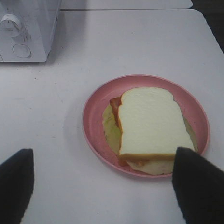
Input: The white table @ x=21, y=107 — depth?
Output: Its depth is about 455 mm.
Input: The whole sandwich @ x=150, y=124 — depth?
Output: Its depth is about 374 mm.
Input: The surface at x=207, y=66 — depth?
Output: Its depth is about 545 mm.
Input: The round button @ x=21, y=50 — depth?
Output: Its depth is about 487 mm.
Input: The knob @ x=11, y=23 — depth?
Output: Its depth is about 419 mm.
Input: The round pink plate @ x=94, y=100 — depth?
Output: Its depth is about 440 mm.
